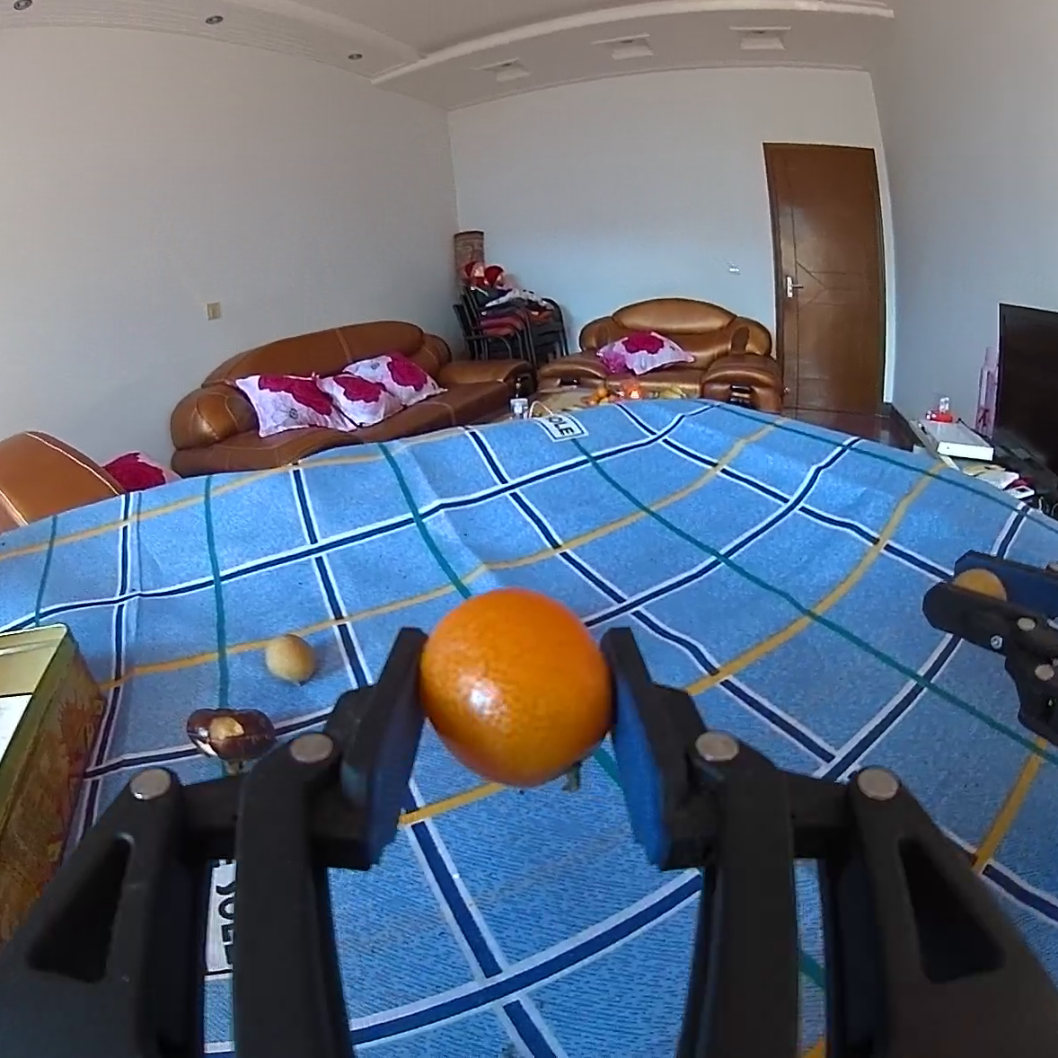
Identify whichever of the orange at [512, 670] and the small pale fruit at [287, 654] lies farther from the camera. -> The small pale fruit is the more distant one.
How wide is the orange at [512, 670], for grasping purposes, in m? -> Maybe 0.03 m.
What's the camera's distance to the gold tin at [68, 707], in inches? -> I'd estimate 8 in.
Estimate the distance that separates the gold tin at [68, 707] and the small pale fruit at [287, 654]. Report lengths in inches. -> About 5 in apart.
